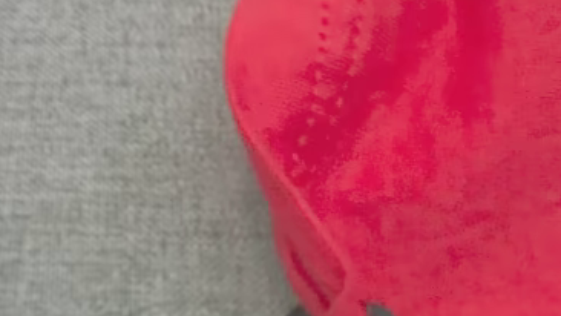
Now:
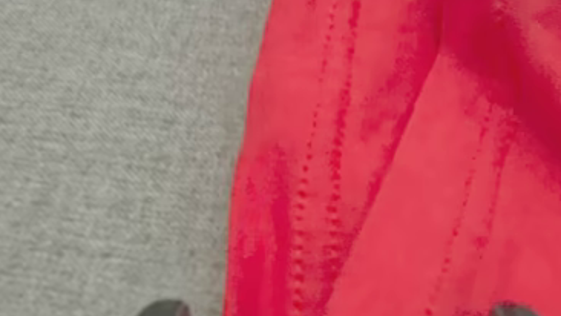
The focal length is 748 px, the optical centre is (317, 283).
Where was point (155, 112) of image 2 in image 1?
out of view
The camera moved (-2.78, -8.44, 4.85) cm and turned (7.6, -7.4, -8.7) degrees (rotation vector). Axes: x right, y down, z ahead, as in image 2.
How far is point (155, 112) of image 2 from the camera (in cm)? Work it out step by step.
Match in image 1: out of view, so can't triangulate
Depth by eye ≈ 14.3 cm
